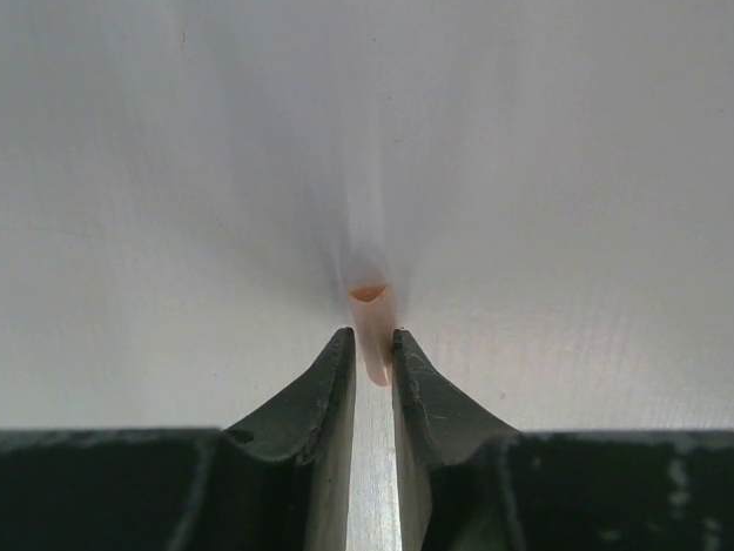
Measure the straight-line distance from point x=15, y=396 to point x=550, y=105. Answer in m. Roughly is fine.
0.19 m

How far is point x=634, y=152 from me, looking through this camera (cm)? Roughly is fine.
It's about 13 cm away.

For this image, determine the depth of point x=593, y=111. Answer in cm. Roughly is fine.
Its depth is about 13 cm.

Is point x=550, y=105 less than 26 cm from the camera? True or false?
True

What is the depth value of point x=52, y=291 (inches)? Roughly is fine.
About 6 in.

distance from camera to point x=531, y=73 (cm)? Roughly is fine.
That's 13 cm.

